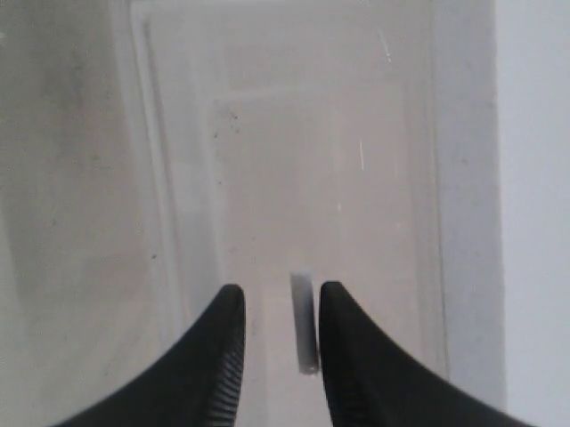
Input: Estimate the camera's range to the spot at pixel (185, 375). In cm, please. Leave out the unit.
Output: 7.4
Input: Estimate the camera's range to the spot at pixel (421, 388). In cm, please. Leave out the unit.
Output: 6.9
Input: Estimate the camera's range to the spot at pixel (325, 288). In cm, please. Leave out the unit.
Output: 11.4
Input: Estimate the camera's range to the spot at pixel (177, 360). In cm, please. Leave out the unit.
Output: 7.9
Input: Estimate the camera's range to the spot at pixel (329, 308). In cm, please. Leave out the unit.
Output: 10.1
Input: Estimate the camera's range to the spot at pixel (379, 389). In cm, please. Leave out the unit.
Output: 6.9
